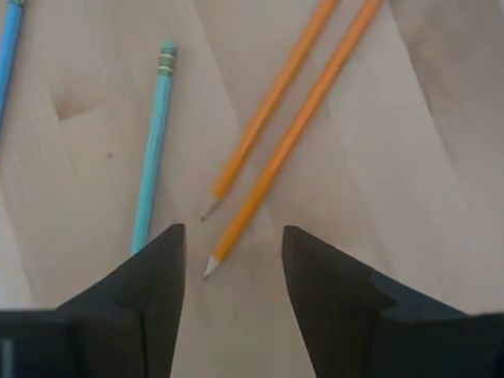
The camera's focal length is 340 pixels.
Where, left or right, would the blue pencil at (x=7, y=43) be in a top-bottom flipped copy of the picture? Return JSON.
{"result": "left"}
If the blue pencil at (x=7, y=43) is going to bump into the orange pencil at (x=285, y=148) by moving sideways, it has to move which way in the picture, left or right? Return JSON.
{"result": "right"}
